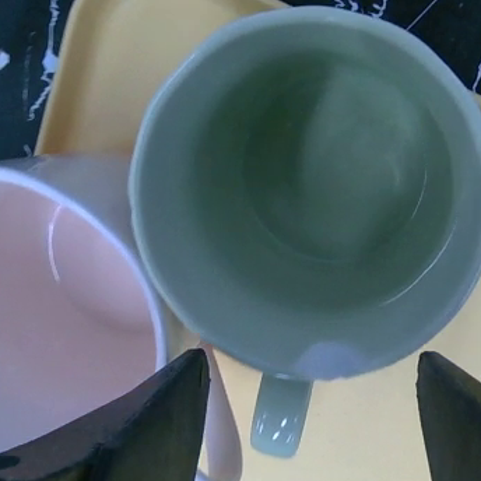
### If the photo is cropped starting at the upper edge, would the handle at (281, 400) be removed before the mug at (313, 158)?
No

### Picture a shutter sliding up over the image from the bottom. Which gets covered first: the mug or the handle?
The handle

